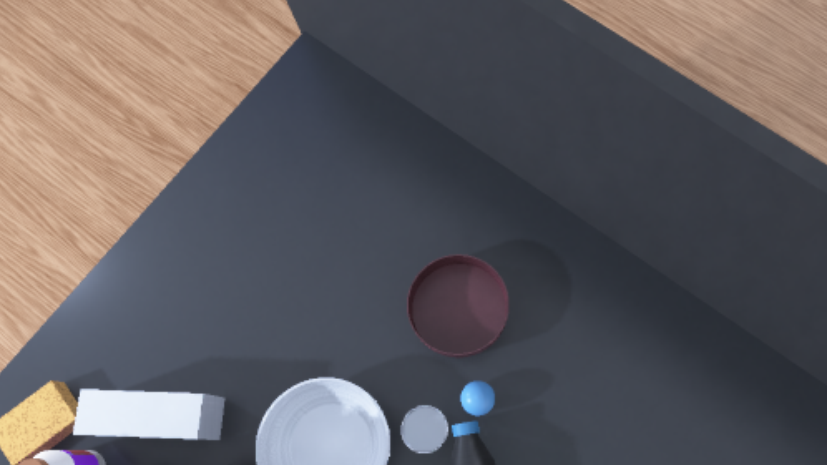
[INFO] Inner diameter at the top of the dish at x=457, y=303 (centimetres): 11.7 centimeters
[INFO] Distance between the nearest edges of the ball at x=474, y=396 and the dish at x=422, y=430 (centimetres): 2.5 centimeters
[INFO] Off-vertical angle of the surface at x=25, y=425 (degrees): 90 degrees
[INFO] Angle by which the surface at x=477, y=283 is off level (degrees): 0 degrees
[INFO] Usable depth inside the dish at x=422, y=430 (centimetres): 0.8 centimeters
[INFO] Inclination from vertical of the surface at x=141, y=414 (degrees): 90 degrees
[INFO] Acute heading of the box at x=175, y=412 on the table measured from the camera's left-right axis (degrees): 4 degrees
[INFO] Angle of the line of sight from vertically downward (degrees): 18 degrees
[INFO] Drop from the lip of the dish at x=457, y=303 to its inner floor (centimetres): 3.4 centimeters
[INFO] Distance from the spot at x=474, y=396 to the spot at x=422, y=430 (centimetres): 8.0 centimeters
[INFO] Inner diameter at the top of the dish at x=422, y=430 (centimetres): 5.3 centimeters
